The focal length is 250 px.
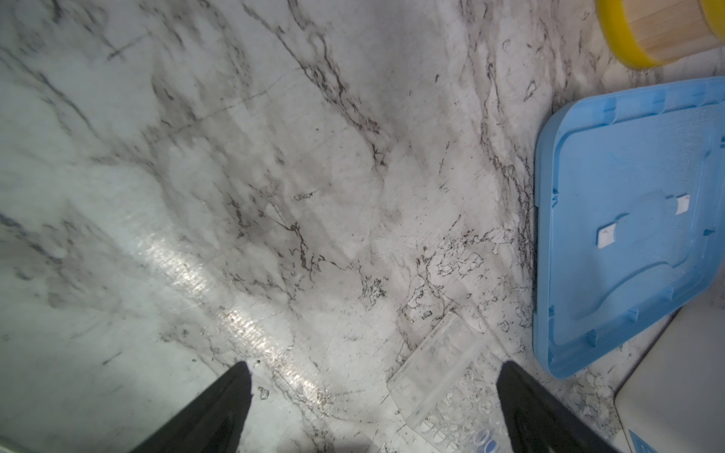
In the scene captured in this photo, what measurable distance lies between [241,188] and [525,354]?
0.285 meters

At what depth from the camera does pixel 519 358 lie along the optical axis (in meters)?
0.250

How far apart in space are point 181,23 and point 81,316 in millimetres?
137

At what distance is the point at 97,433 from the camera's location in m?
0.133

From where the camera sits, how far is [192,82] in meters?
0.120

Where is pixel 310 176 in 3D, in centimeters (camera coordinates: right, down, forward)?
(-3.7, -3.0, 14.7)

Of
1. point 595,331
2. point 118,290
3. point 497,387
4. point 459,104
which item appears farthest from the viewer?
point 595,331

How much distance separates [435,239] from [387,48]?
0.119m

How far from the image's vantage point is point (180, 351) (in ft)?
0.459

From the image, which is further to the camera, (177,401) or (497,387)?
(177,401)

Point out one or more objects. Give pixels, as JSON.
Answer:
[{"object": "clear rack", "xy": [435, 373]}]

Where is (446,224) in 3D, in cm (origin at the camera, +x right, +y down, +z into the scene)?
(5.5, -0.6, 18.9)

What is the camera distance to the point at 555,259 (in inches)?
9.16

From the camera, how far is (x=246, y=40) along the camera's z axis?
0.125 metres

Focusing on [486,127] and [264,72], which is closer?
[264,72]

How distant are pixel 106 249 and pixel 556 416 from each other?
0.188 m

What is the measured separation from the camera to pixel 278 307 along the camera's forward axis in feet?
0.508

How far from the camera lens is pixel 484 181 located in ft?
0.634
